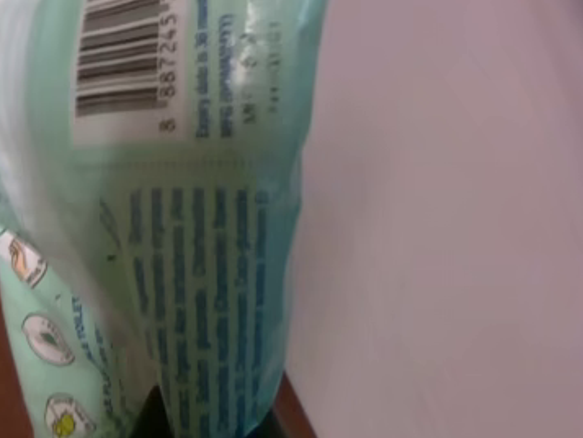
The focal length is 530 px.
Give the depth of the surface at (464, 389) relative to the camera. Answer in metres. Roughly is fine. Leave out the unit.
0.52

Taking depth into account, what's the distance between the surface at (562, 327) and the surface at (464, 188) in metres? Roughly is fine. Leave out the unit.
0.14

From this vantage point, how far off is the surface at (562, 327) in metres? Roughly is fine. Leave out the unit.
0.49

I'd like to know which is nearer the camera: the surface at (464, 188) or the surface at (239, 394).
surface at (239, 394)

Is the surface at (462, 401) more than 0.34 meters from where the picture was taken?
yes

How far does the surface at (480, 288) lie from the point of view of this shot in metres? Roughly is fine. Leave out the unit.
0.49

